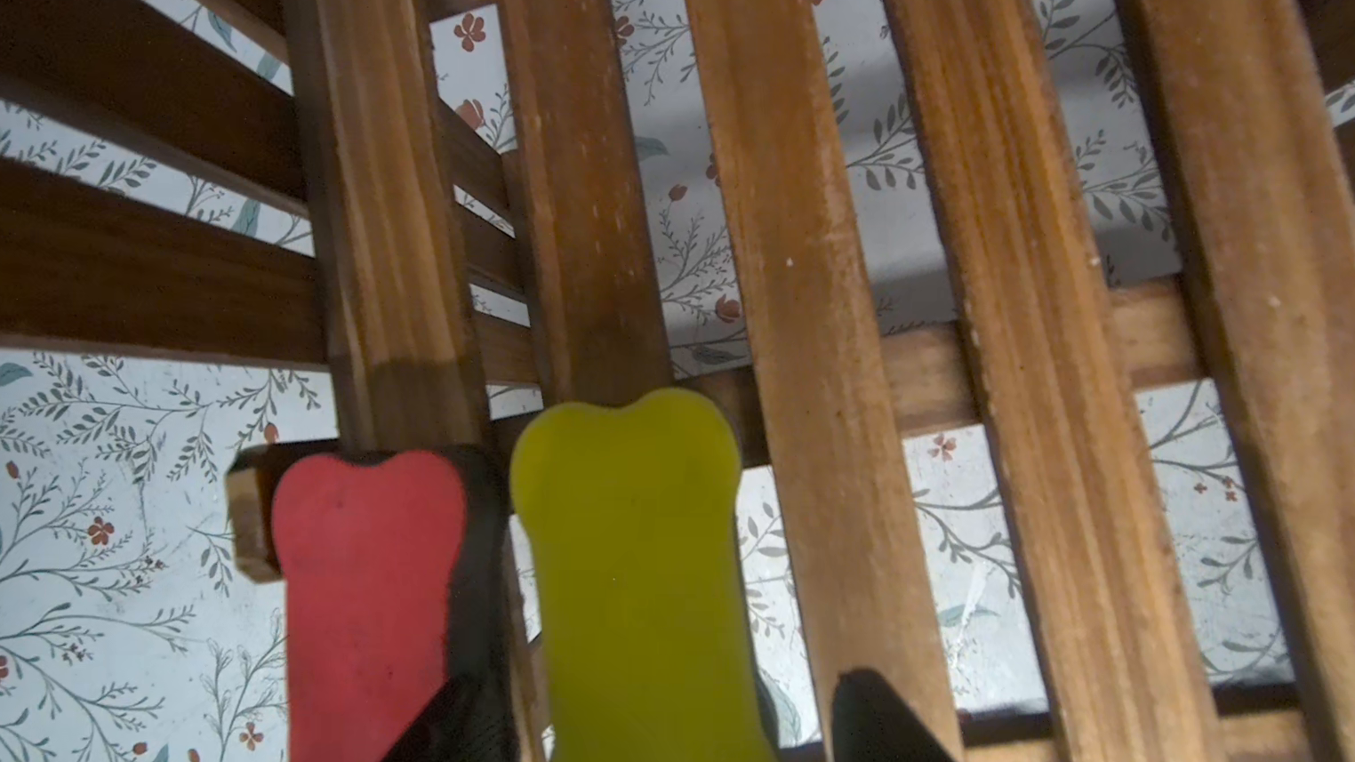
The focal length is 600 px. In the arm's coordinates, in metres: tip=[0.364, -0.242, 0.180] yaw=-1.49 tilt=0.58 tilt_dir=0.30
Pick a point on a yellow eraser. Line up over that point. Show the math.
Yellow eraser: pixel (635, 568)
Going straight down, the gripper lands at: (655, 700)
Gap right in the picture ≈ -0.003 m
Gap up in the picture ≈ 0.019 m
Picture right, in the arm's axes = (cos(yaw), sin(yaw)) = (cos(-1.49), sin(-1.49)) = (0.081, -0.997)
Picture up, in the arm's axes = (-sin(yaw), cos(yaw)) = (0.997, 0.081)
Move = gap right * picture right + gap up * picture up = -0.003 * (0.081, -0.997) + 0.019 * (0.997, 0.081) = (0.019, 0.005) m
Goal = tip + move = (0.364, -0.242) + (0.019, 0.005) = (0.383, -0.237) m
Length of the move = sqrt(0.019^2 + 0.005^2) = 0.01965 m
Lined up to begin with (within 0.02 m)? 0.01965 < 0.02, so yes
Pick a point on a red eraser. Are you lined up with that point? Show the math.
Red eraser: pixel (356, 617)
Going straight down, the gripper lands at: (655, 700)
Gap right in the picture ≈ -0.052 m
Gap up in the picture ≈ 0.010 m
Picture right, in the arm's axes = (cos(yaw), sin(yaw)) = (cos(-1.49), sin(-1.49)) = (0.081, -0.997)
Picture up, in the arm's axes = (-sin(yaw), cos(yaw)) = (0.997, 0.081)
Move = gap right * picture right + gap up * picture up = -0.052 * (0.081, -0.997) + 0.010 * (0.997, 0.081) = (0.006, 0.053) m
Goal = tip + move = (0.364, -0.242) + (0.006, 0.053) = (0.370, -0.189) m
Length of the move = sqrt(0.006^2 + 0.053^2) = 0.053 m
Lined up (within 0.02 m)? 0.053 >= 0.02, so no
